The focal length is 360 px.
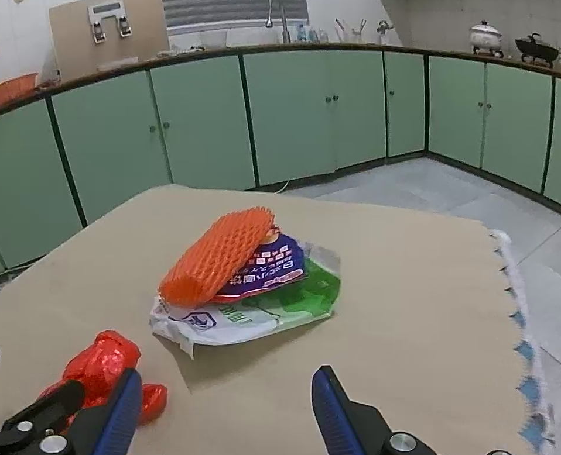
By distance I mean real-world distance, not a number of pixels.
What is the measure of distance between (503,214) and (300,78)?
124.8cm

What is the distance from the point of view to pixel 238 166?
69.62 inches

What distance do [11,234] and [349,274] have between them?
155.3 centimetres

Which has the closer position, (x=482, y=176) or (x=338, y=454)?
(x=338, y=454)

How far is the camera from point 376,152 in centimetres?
220.2

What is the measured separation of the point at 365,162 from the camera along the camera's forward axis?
7.243 feet

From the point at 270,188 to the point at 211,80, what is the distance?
656 millimetres

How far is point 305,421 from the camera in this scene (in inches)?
7.71

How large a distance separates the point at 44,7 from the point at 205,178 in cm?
137.1

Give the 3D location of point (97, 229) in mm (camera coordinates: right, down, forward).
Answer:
(-267, -3, 480)

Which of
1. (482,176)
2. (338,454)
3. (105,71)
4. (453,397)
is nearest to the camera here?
(338,454)

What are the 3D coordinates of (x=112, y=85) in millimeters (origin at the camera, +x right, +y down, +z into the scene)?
(-675, -629, 1319)

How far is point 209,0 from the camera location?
72.81 inches

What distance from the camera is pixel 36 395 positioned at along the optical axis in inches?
8.25

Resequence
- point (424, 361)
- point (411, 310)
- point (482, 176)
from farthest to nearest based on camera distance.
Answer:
point (482, 176)
point (411, 310)
point (424, 361)

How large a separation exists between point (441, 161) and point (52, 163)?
2.383 m

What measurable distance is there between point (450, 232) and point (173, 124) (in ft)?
4.574

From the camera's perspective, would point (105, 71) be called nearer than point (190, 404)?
No

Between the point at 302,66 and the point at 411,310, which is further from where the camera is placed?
the point at 302,66

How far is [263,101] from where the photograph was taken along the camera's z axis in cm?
170.1

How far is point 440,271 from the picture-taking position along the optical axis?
32.5 cm

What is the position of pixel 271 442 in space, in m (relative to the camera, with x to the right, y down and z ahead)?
(-0.002, 0.125, 0.184)

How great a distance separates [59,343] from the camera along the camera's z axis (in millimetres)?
266
